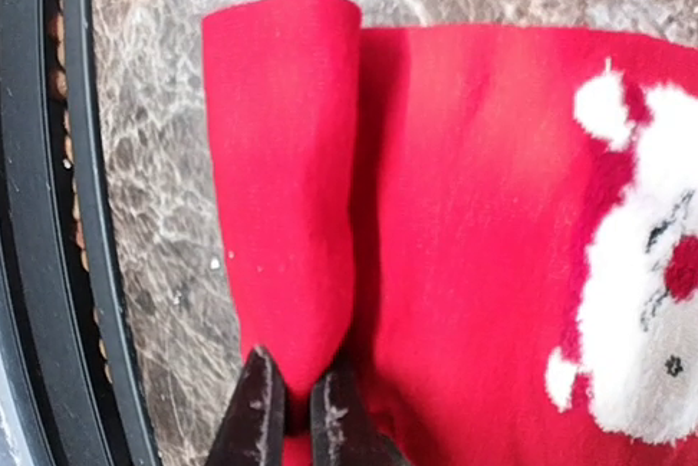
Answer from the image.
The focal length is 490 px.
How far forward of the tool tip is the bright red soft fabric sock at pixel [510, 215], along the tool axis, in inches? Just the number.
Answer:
0.4
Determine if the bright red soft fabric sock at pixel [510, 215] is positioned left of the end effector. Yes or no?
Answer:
no
